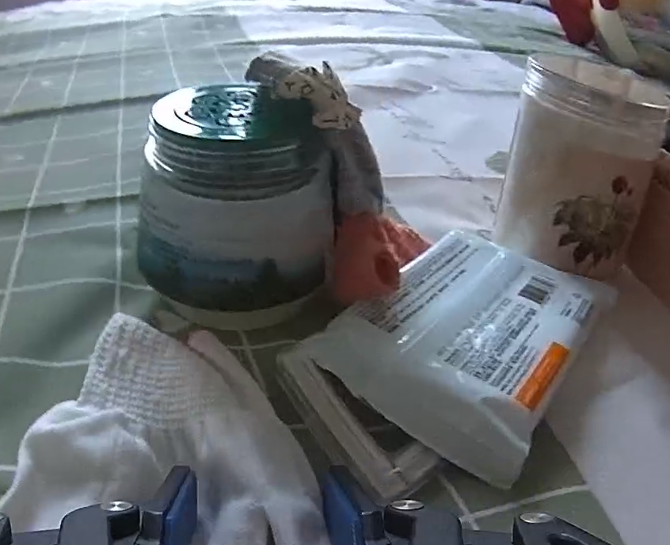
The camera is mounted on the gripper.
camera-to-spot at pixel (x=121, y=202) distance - 12in
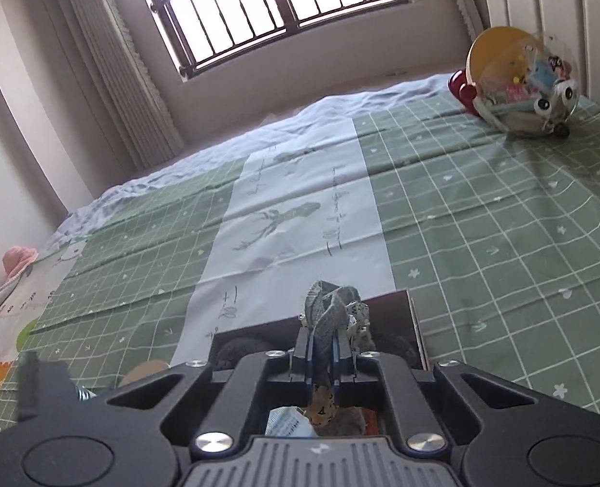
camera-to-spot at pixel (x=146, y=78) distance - 74in
